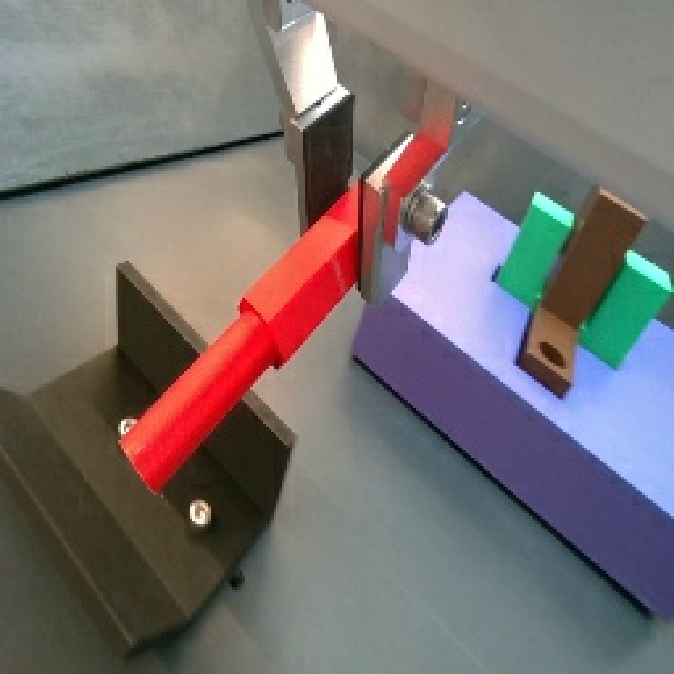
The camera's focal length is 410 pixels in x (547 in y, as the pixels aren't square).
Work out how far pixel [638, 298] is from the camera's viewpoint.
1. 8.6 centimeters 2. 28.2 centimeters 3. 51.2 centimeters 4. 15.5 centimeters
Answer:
2. 28.2 centimeters
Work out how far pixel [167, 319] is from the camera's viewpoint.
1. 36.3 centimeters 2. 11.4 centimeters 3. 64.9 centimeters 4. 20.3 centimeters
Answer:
4. 20.3 centimeters
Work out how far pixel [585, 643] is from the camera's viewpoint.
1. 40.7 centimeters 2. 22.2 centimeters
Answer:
2. 22.2 centimeters
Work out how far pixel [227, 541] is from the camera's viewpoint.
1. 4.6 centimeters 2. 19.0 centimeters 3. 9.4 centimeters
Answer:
2. 19.0 centimeters
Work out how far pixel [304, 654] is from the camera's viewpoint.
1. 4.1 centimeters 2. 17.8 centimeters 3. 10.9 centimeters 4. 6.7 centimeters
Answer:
2. 17.8 centimeters
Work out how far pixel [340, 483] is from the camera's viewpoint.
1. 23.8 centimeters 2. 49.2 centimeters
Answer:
1. 23.8 centimeters
